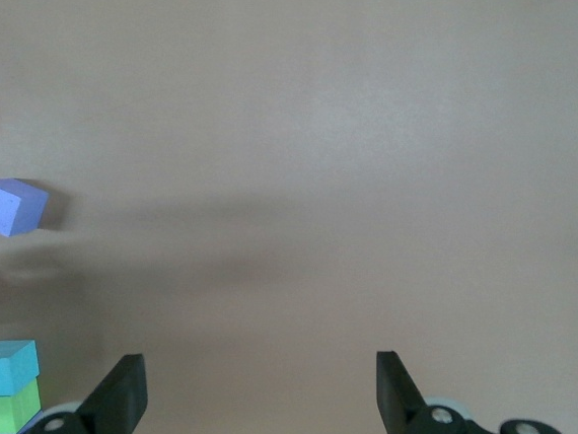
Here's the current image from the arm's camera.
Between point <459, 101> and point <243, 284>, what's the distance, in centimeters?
41.3
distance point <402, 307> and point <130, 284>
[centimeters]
41.8
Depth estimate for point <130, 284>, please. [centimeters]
60.1
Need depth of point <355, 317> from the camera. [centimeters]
60.3
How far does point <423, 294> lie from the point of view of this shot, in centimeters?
59.7
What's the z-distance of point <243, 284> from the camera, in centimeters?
59.8
